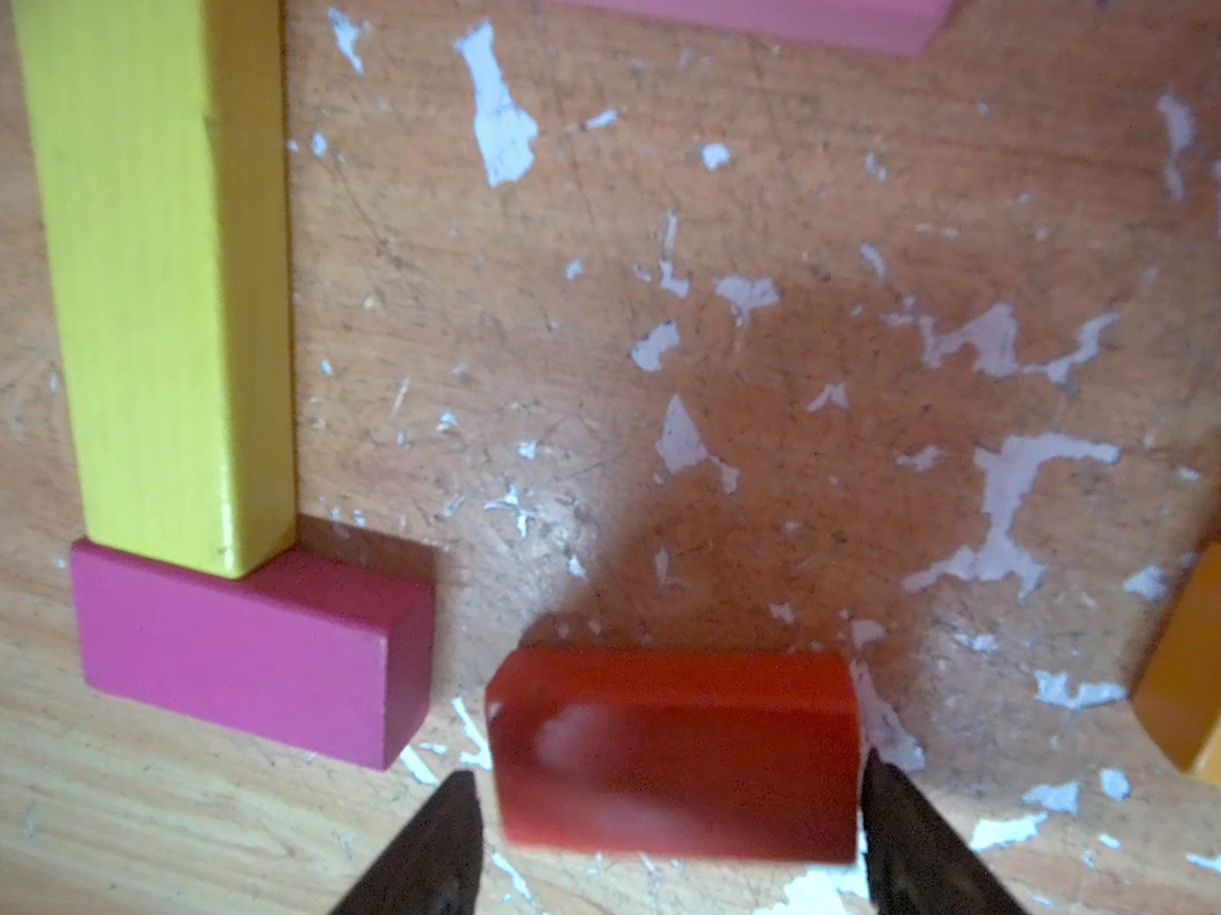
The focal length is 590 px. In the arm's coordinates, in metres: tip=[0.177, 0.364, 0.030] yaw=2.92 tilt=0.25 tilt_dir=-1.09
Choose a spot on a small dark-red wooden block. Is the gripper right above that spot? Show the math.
Small dark-red wooden block: at (675, 752)
Going straight down, the gripper lands at: (677, 801)
Gap right in the image ≈ -0.001 m
Gap up in the image ≈ 0.009 m
Image right, in the arm's axes = (cos(yaw), sin(yaw)) = (cos(2.92), sin(2.92)) = (-0.976, 0.220)
Image up, in the arm's axes = (-sin(yaw), cos(yaw)) = (-0.220, -0.976)
Move = gap right × image right + gap up × image up = -0.001 × (-0.976, 0.220) + 0.009 × (-0.220, -0.976) = (-0.001, -0.009) m
Goal = tip + move = (0.177, 0.364) + (-0.001, -0.009) = (0.176, 0.355) m
Length of the move = √((-0.001)² + (-0.009)²) = 0.009 m
Lined up (within 0.02 m)? 0.009 < 0.02, so yes
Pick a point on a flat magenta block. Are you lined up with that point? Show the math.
Flat magenta block: at (240, 653)
Going straight down, the gripper lands at: (677, 801)
Gap right in the image ≈ -0.077 m
Gap up in the image ≈ 0.018 m
Image right, in the arm's axes = (cos(yaw), sin(yaw)) = (cos(2.92), sin(2.92)) = (-0.976, 0.220)
Image up, in the arm's axes = (-sin(yaw), cos(yaw)) = (-0.220, -0.976)
Move = gap right × image right + gap up × image up = -0.077 × (-0.976, 0.220) + 0.018 × (-0.220, -0.976) = (0.071, -0.035) m
Goal = tip + move = (0.177, 0.364) + (0.071, -0.035) = (0.248, 0.329) m
Length of the move = √(0.071² + (-0.035)²) = 0.079 m
Lined up (within 0.02 m)? 0.079 ≥ 0.02, so no
